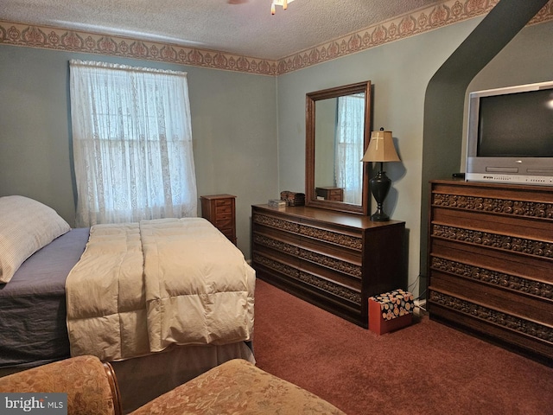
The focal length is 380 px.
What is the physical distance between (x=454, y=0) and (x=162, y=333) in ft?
9.81

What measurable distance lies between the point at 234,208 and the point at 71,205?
159 cm

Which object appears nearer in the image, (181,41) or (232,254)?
(232,254)

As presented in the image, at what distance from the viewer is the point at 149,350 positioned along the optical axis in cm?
198

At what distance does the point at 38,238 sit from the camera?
244 centimetres

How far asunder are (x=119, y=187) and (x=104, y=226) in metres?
0.70

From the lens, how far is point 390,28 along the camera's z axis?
3242 mm

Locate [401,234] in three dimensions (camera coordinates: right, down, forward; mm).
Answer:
(1047, 228, 3152)

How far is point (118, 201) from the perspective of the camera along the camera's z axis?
371 cm

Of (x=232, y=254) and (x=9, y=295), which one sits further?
(x=232, y=254)

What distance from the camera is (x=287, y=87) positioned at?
451cm

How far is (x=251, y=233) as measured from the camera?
4.63m

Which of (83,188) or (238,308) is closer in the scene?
(238,308)

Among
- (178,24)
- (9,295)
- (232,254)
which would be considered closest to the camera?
(9,295)

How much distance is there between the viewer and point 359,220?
3295 mm

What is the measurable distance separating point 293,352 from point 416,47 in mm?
2576

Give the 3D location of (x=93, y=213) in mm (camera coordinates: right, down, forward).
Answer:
(-1750, 62, 3600)

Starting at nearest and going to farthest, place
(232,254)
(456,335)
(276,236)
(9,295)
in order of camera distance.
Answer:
(9,295) < (232,254) < (456,335) < (276,236)

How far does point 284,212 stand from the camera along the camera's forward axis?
3.79 metres

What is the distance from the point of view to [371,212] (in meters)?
3.51

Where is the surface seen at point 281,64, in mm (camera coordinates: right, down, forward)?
(58, -1732, 4555)

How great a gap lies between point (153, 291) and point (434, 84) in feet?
8.66

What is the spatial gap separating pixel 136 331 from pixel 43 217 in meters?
1.35
